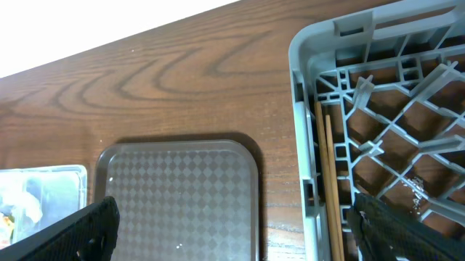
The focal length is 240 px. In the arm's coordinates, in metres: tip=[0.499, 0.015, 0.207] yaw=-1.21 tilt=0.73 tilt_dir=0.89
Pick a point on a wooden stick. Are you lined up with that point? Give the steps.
Wooden stick: pixel (331, 159)
Where the gripper would land if lowered straight down: (302, 187)
Error right in the image ≈ 0.036 m
Error up in the image ≈ 0.032 m
Image right, in the arm's axes = (cos(yaw), sin(yaw)) = (cos(-1.21), sin(-1.21)) = (0.353, -0.936)
Image up, in the arm's axes = (-sin(yaw), cos(yaw)) = (0.936, 0.353)
Move = error right × image right + error up × image up = 0.036 × (0.353, -0.936) + 0.032 × (0.936, 0.353) = (0.043, -0.022) m
Goal = tip + move = (0.499, 0.015) + (0.043, -0.022) = (0.542, -0.007) m
Distance to move = √(0.043² + (-0.022)²) = 0.048 m
Lined up (within 0.02 m)? 0.048 ≥ 0.02, so no
